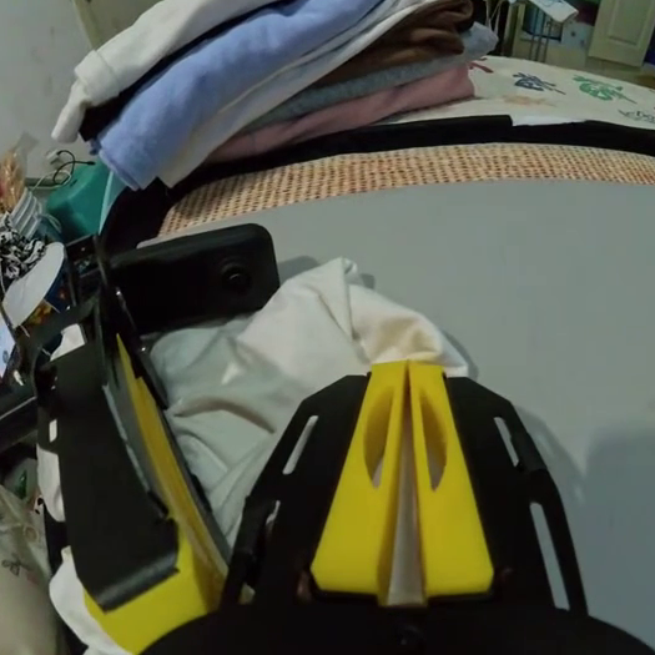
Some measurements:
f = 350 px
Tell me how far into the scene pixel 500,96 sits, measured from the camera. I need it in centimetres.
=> 62.0 centimetres.
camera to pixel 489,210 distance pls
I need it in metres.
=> 0.408 metres.
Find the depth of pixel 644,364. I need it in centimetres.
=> 25.1 centimetres.
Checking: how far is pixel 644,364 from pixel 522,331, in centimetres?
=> 13.7 centimetres.
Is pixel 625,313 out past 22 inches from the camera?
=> No.
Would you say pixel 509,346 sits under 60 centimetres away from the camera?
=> Yes.
